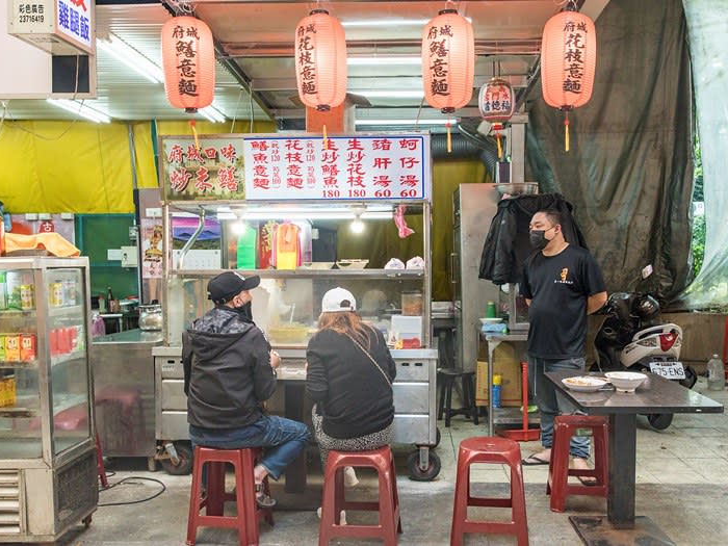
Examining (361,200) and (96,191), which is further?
(96,191)

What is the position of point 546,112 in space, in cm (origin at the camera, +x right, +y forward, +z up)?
(247, 792, 216)

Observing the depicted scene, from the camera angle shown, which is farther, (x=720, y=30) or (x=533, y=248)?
(x=720, y=30)

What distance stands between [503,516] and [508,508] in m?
0.08

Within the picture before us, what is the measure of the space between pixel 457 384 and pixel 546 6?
15.1 ft

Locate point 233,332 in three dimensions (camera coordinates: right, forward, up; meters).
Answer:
(-0.81, 3.68, -0.37)

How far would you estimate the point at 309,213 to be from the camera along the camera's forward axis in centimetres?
526

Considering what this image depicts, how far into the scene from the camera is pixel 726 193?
8.06 meters

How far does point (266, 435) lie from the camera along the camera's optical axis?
3782mm

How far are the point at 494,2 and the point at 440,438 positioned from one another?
398cm

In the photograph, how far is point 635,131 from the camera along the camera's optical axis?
7884 millimetres

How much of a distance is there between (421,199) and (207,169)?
6.03 ft

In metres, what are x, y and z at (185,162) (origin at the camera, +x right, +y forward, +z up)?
(-1.52, 5.07, 0.94)

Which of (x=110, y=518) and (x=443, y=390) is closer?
(x=110, y=518)

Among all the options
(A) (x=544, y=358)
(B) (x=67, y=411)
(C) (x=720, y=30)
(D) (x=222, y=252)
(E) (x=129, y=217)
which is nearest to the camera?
(B) (x=67, y=411)

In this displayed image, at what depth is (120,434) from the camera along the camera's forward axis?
5.07 metres

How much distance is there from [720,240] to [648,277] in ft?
4.39

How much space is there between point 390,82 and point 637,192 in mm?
3643

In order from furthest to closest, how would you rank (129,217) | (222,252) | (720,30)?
(129,217), (720,30), (222,252)

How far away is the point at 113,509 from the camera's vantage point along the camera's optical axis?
14.4ft

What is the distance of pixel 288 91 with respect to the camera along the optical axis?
7.44 metres

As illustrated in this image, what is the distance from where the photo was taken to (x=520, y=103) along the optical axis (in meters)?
7.08

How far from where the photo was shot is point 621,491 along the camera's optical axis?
147 inches
